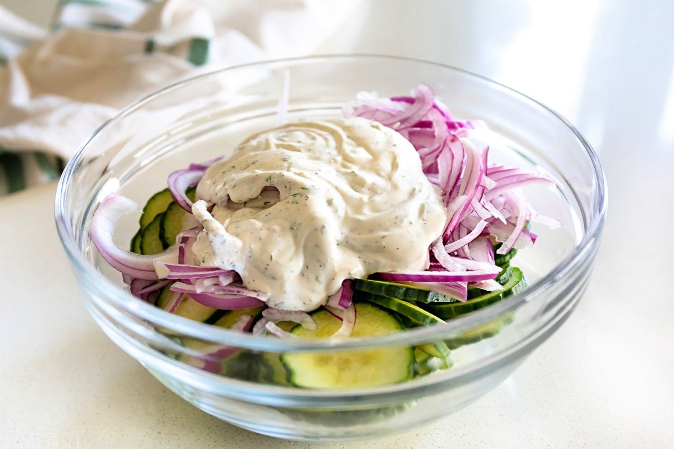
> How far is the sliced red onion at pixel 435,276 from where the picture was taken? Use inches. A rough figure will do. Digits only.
16
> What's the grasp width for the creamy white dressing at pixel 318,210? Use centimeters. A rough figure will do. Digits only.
10
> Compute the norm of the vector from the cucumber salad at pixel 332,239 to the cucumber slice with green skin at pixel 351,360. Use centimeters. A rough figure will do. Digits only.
7
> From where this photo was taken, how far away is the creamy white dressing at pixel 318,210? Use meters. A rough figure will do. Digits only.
0.42
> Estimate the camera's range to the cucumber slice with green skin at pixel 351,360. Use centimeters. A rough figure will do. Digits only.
36
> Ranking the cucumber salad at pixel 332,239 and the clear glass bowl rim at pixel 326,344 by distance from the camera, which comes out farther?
cucumber salad
